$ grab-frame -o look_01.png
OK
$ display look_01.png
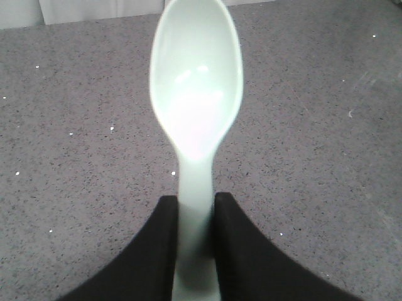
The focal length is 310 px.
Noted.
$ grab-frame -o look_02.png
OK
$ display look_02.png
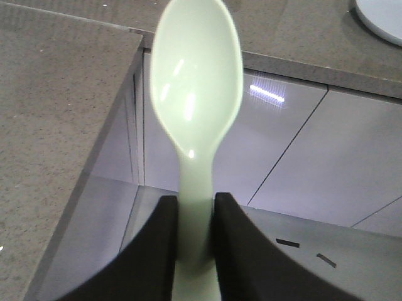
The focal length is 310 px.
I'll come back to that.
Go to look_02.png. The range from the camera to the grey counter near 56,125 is 0.46 metres.
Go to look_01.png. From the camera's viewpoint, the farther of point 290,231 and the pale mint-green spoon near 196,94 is point 290,231.
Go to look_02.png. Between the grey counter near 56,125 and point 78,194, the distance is 0.11 metres.
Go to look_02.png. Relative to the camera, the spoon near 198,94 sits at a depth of 0.14 metres.
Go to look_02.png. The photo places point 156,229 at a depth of 0.09 metres.
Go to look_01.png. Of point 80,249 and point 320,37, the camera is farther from point 320,37.
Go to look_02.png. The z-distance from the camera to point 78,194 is 0.42 metres.
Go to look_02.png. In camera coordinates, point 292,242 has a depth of 1.27 metres.
